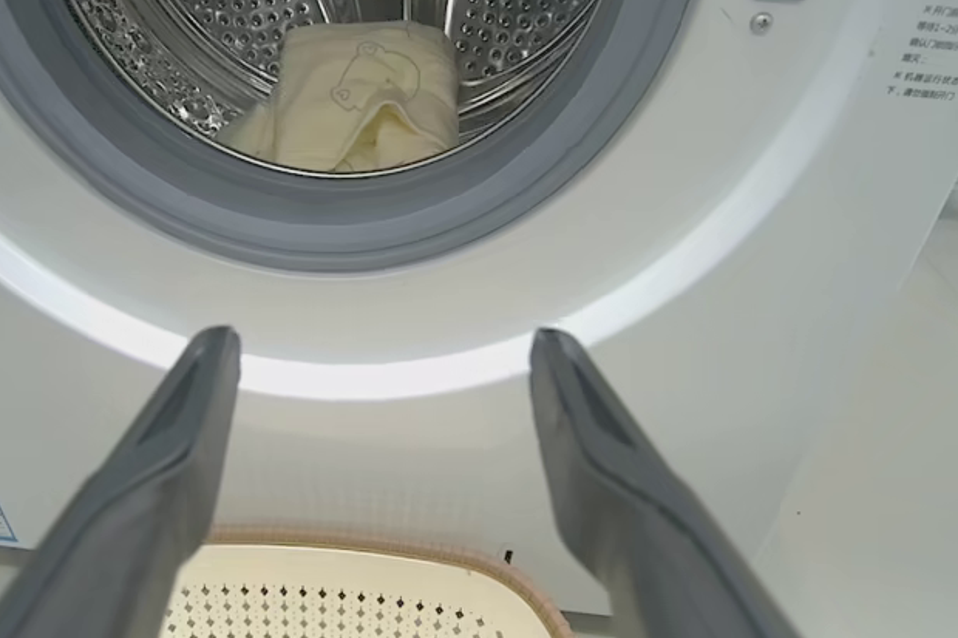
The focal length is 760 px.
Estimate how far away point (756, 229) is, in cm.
34.1
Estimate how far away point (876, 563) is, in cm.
60.0
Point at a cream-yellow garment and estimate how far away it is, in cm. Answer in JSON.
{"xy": [360, 116], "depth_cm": 51.2}
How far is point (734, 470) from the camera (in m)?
0.431
